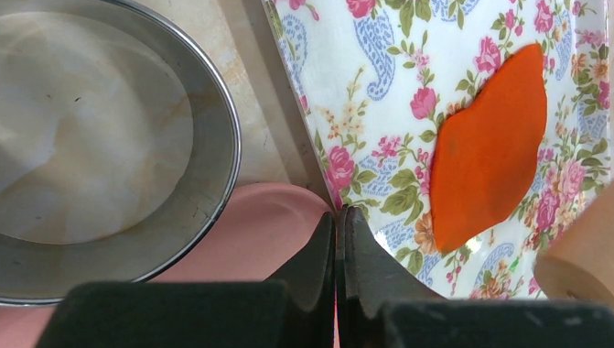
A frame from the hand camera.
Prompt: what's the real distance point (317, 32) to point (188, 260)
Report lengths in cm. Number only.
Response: 9.1

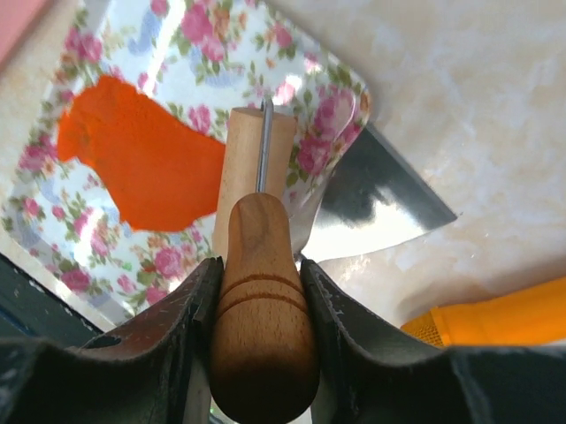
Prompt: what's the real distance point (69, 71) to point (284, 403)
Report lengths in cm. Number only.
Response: 30.4

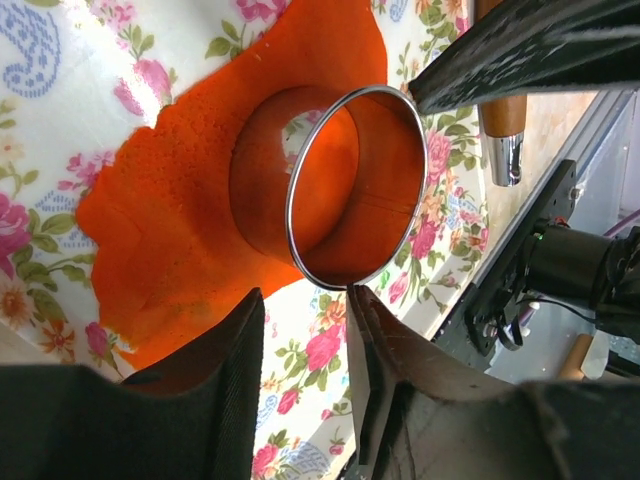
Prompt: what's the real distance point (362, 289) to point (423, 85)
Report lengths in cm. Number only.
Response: 6.6

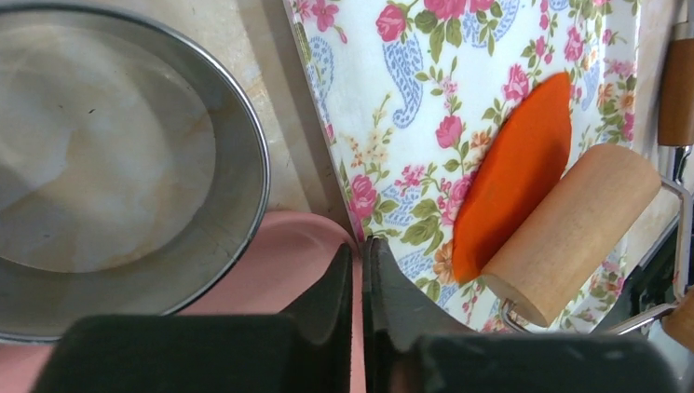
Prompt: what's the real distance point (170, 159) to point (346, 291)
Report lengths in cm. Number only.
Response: 6.4

